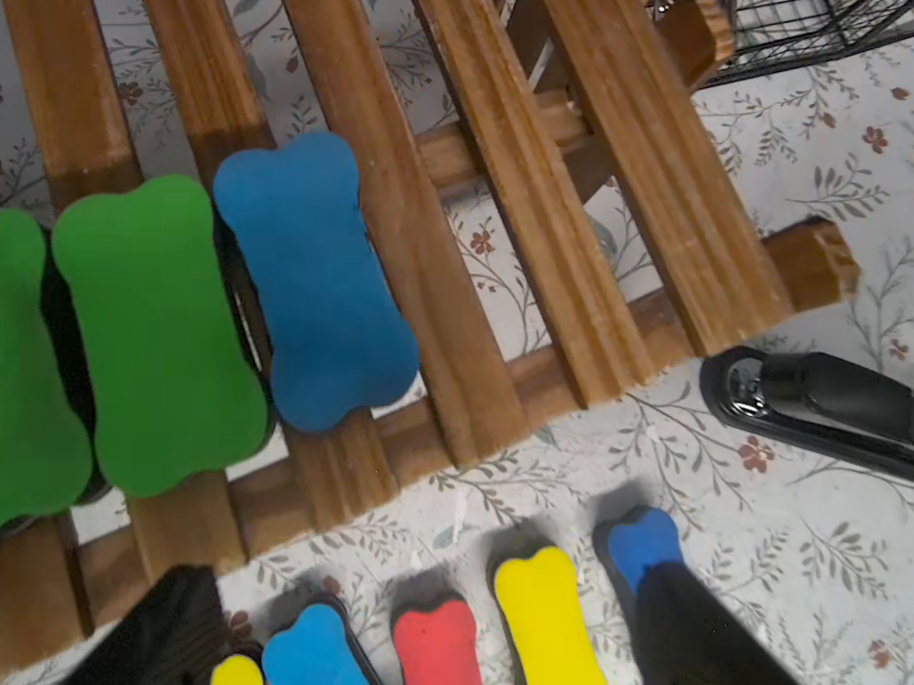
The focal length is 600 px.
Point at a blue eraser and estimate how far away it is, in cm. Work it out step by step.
Pixel: (344, 346)
Edges: (280, 149), (356, 408)
Size in the image = √((356 - 280)² + (408 - 149)²) = 270 px
Physical size ≈ 6.7 cm
Depth = focal length · physical size / size in the image = 600 · 6.7 / 270 = 14.9 cm
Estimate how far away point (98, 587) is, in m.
0.154
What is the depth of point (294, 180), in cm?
16.0
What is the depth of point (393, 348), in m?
0.152
